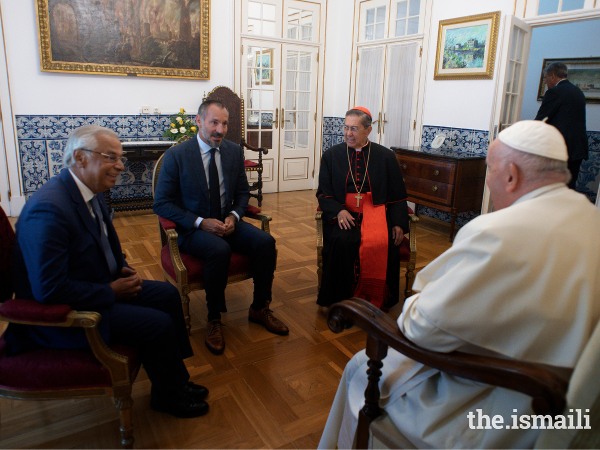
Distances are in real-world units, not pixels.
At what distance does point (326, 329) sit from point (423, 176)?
283cm

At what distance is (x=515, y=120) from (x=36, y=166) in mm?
5777

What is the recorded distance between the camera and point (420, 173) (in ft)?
16.6

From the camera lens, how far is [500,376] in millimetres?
1005

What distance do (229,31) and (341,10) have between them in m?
2.02

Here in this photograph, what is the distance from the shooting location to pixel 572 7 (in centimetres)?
413

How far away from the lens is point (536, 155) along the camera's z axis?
1190 mm

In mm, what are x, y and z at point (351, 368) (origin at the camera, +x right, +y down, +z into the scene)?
(181, 508, 1525)

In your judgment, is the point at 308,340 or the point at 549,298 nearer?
the point at 549,298

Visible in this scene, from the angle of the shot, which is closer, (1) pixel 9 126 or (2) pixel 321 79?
(1) pixel 9 126

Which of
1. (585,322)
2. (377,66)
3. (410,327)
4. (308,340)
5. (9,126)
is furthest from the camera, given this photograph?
(377,66)

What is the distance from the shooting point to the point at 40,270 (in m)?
1.53

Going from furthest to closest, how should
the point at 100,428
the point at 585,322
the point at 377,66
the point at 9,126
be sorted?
1. the point at 377,66
2. the point at 9,126
3. the point at 100,428
4. the point at 585,322

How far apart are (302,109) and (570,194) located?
6.35m

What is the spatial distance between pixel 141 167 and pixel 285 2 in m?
3.33

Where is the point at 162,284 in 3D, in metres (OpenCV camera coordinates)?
(-0.68, 0.30, 2.13)

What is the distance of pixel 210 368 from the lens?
7.77 feet

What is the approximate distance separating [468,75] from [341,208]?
117 inches

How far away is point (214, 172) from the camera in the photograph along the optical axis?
2.89 metres

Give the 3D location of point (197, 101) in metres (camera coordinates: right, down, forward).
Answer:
(-1.46, -1.76, 6.12)

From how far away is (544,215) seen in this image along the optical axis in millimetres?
1087

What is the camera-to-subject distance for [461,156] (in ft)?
15.2

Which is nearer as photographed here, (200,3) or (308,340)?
(308,340)
